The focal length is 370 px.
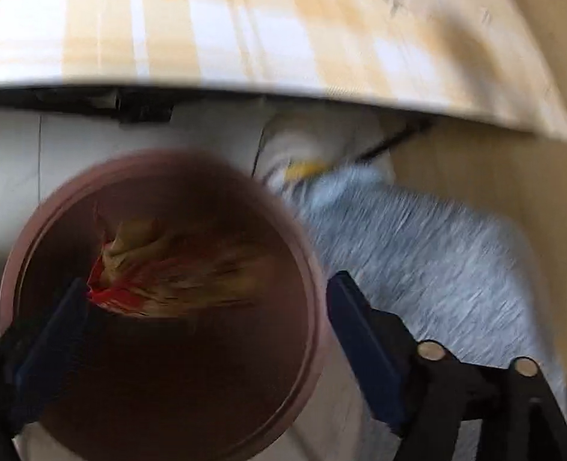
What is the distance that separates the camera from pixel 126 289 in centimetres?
30.6

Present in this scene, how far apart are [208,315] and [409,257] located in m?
0.217

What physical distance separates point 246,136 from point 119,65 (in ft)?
2.001

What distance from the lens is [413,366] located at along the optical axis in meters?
0.080

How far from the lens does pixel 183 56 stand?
11.8 centimetres

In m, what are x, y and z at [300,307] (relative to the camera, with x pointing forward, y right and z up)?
(0.336, 0.018, -0.070)

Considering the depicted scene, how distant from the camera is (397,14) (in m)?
0.204

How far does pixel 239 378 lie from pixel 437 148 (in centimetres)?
67.9

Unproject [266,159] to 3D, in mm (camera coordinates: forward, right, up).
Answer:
(641, -29, 123)

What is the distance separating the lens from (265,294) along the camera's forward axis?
0.384 meters

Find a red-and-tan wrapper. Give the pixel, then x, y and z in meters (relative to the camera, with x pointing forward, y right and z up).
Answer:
(159,271), at (0.331, -0.114, -0.040)

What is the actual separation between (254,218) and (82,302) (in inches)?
9.51

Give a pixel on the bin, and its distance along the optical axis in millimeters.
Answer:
(303,259), 323 millimeters

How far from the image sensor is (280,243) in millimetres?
336

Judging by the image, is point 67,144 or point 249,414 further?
point 67,144

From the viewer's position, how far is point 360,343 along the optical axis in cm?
9.4

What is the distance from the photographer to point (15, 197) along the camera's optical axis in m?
0.465

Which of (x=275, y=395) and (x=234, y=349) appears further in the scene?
(x=234, y=349)

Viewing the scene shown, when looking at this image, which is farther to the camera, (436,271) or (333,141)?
(333,141)
